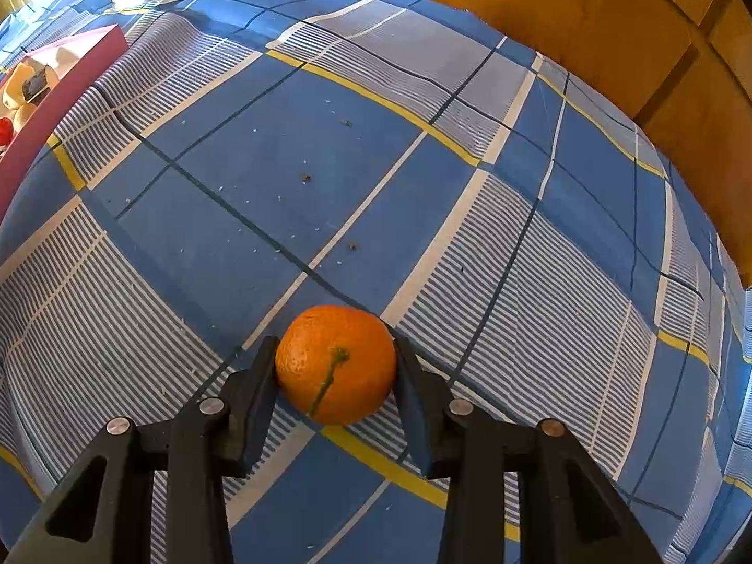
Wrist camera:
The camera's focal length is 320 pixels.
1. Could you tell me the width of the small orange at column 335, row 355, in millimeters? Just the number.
39
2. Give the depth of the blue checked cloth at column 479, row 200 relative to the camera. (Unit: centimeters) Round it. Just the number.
15
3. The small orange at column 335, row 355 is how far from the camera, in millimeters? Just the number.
92
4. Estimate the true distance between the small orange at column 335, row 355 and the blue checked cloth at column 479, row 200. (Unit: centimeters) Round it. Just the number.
11
